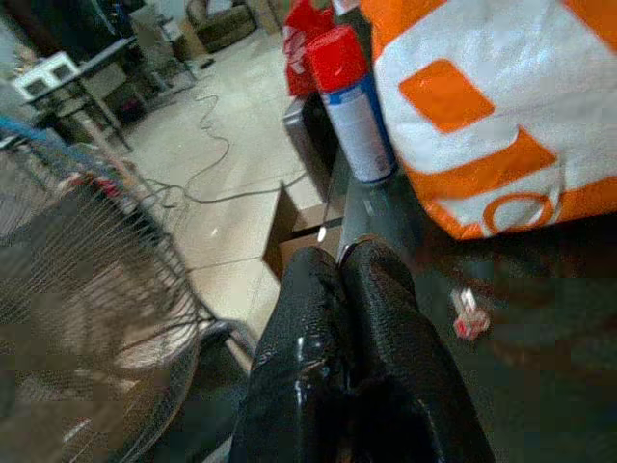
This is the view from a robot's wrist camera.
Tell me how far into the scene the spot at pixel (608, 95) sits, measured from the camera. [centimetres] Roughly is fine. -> 25 centimeters
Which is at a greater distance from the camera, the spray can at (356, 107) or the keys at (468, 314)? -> the spray can
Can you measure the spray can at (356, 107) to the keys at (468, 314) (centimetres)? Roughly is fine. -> 26 centimeters
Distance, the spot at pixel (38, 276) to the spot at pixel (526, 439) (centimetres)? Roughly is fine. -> 42 centimeters
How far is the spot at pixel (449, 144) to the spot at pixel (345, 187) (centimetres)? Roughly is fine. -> 25 centimeters
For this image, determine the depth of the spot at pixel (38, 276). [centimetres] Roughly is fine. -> 37 centimeters
